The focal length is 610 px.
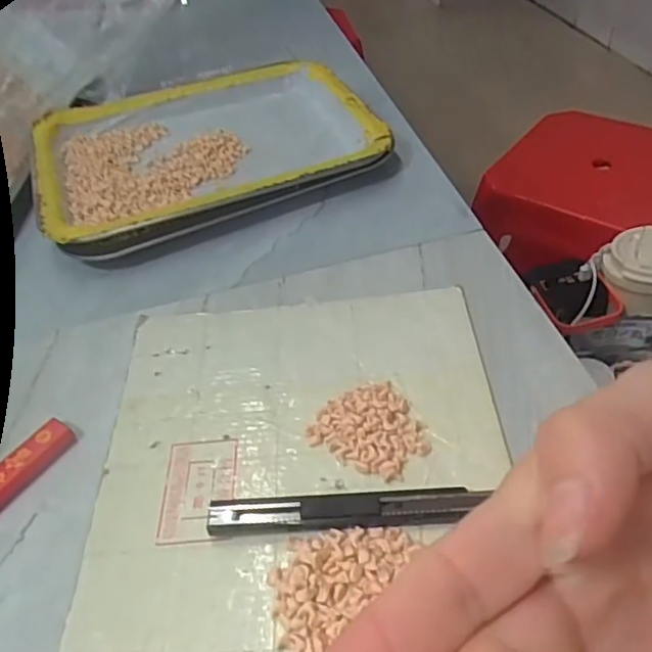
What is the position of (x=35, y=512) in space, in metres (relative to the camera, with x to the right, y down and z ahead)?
(-0.143, 0.092, 0.297)

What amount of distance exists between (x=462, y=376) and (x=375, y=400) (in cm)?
5.0

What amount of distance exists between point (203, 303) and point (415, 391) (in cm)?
15.1

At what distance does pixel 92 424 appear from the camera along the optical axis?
0.331m

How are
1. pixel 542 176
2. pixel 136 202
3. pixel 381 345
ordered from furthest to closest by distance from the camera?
pixel 542 176
pixel 136 202
pixel 381 345

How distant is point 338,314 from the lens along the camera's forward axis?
367mm

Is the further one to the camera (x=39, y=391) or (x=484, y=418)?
(x=39, y=391)

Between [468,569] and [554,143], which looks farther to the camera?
[554,143]

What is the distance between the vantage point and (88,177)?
467 millimetres

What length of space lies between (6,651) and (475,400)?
24.0cm

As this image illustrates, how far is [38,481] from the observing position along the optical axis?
307mm

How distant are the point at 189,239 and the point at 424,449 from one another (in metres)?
0.222

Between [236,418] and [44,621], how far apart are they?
0.407 feet

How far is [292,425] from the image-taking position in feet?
1.038

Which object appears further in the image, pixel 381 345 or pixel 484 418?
pixel 381 345

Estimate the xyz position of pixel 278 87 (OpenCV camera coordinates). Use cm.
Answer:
(-4.2, -21.3, 54.0)

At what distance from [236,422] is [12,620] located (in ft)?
0.429

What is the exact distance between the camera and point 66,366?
36.3 cm

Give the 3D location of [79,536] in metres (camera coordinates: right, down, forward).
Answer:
(-0.117, 0.099, 0.287)

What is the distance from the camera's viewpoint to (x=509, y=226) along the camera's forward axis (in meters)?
0.863

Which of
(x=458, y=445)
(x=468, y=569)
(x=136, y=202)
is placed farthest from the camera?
(x=136, y=202)

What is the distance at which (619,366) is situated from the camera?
0.660m

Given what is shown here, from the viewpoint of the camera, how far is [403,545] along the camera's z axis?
10.26 inches
